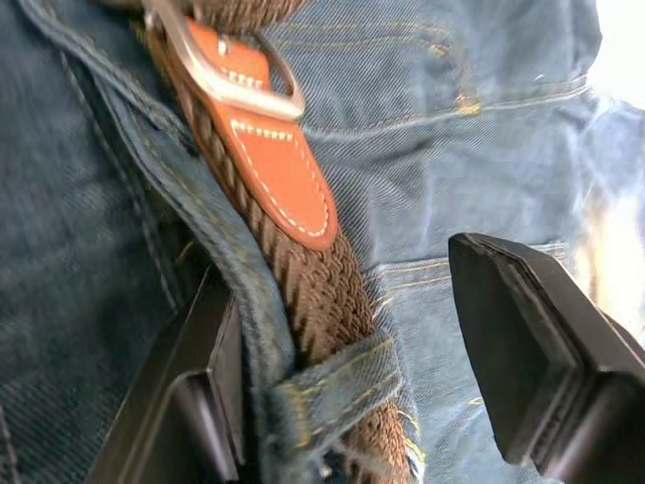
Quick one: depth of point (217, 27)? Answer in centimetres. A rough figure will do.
roughly 8 centimetres

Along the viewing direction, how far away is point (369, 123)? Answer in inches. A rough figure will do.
roughly 6 inches

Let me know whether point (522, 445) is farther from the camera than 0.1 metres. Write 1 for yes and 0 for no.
0

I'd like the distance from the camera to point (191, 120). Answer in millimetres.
roughly 76 millimetres

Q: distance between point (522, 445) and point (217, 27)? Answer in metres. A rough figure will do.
roughly 0.10 metres

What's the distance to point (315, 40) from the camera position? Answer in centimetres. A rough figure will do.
roughly 14 centimetres

